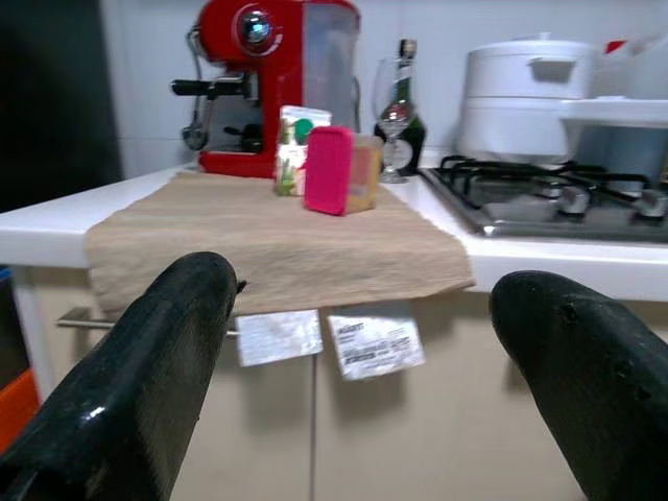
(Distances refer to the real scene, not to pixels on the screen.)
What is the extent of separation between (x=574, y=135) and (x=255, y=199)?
493mm

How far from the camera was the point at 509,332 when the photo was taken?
0.095 meters

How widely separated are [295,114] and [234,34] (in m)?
0.193

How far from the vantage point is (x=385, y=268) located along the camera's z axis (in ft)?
1.175

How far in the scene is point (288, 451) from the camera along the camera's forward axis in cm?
46.2

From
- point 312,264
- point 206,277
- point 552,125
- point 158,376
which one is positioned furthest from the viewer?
point 552,125

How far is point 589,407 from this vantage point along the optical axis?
7.0 cm

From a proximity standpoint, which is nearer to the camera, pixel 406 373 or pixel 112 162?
pixel 406 373

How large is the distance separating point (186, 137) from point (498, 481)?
27.37 inches

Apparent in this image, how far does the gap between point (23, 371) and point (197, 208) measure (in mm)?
285

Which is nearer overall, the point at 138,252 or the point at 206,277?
the point at 206,277

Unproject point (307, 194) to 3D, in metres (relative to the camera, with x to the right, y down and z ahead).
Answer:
(-0.030, -0.060, 0.481)

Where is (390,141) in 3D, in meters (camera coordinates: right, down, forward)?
(0.101, -0.186, 0.741)

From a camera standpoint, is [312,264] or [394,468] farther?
[394,468]

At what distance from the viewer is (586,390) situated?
0.070m

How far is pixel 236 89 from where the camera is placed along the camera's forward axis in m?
0.733

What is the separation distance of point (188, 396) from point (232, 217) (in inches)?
14.74

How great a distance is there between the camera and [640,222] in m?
0.413

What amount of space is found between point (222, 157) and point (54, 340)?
0.381 m

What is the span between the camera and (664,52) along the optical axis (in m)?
0.644

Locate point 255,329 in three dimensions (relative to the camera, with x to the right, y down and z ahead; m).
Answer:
(-0.069, 0.073, 0.374)

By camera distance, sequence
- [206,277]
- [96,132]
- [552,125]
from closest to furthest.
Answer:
[206,277], [552,125], [96,132]

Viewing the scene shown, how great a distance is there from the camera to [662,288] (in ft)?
1.162
